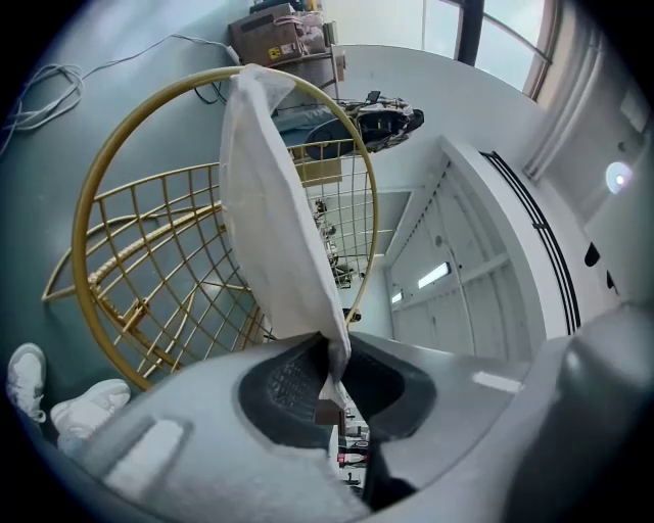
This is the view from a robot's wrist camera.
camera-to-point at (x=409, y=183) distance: 2.60 m.
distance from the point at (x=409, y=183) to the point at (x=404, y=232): 1.74 m.
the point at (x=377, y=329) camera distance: 4.88 m.
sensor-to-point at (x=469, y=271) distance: 1.81 m.
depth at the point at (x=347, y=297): 5.57 m.
